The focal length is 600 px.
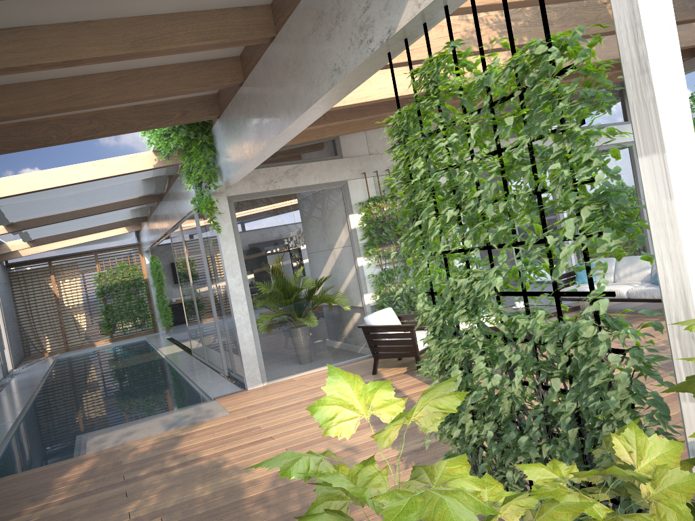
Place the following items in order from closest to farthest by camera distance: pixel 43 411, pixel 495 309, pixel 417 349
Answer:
1. pixel 495 309
2. pixel 417 349
3. pixel 43 411

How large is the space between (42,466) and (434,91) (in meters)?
6.07

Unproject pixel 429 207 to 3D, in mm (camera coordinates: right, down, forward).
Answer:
(418, -272, 3073)

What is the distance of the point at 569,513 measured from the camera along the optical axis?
3.55 ft

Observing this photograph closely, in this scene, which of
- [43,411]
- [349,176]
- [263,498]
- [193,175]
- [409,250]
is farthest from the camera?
[43,411]

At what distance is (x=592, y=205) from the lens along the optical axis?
7.25ft

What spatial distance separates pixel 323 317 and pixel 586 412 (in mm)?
6519

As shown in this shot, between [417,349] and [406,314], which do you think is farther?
[406,314]

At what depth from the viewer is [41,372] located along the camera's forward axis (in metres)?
14.8

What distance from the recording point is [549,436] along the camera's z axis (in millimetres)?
2692

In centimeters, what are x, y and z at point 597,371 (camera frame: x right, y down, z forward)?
(97, 43, 234)

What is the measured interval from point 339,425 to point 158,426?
22.3ft

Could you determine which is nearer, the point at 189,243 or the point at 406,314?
the point at 406,314

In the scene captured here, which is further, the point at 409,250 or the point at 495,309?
the point at 409,250

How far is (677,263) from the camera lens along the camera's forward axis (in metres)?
1.90

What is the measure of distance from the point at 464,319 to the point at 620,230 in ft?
3.23

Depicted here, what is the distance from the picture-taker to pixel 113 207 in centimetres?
1281

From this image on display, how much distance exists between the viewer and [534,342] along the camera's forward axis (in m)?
2.68

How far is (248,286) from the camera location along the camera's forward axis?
8287 mm

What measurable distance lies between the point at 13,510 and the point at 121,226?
41.4ft

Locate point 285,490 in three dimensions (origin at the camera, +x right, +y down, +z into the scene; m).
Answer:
(-0.46, 1.69, 4.42)

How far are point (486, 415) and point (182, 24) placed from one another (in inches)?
138

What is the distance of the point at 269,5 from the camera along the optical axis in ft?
15.6
